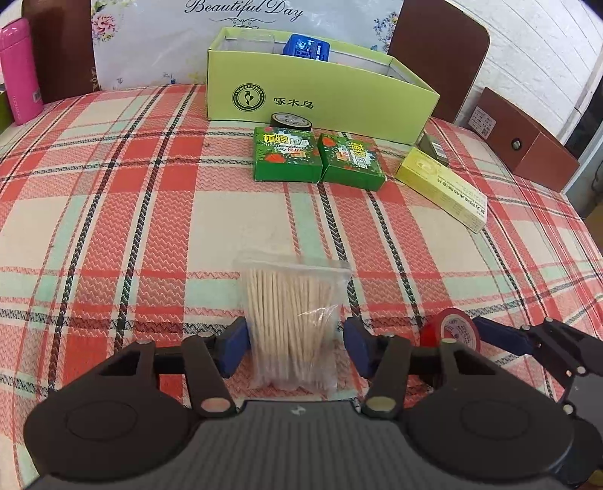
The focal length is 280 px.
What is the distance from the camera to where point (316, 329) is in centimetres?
15.5

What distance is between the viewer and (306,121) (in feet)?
0.94

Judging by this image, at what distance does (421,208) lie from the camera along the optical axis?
27.1 centimetres

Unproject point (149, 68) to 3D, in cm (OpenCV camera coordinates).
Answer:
(-23.4, -29.6, 32.3)

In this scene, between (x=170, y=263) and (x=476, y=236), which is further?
(x=476, y=236)

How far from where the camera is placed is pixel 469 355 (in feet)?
0.26

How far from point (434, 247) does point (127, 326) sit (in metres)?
0.26

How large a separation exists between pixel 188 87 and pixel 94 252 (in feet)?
0.98

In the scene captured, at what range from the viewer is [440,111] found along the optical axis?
18.21 inches

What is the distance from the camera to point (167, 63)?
32.5 centimetres

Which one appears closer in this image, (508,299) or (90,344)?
(90,344)

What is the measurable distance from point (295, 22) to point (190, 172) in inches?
11.68

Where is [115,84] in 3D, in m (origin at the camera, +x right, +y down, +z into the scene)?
(-0.302, -0.282, 0.325)

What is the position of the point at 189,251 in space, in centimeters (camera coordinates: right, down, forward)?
(-7.6, -0.3, 18.7)

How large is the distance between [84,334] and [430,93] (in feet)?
1.35

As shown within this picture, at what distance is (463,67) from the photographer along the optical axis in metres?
0.38

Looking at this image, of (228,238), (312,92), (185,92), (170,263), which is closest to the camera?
(170,263)

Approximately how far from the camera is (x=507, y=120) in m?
0.39

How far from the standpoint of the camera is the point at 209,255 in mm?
188

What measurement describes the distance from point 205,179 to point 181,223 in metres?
0.05

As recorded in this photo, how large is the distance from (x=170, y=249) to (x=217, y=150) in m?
0.12

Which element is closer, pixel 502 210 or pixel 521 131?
pixel 502 210

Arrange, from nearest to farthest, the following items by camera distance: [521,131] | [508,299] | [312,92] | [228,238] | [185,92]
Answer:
[228,238], [508,299], [312,92], [185,92], [521,131]
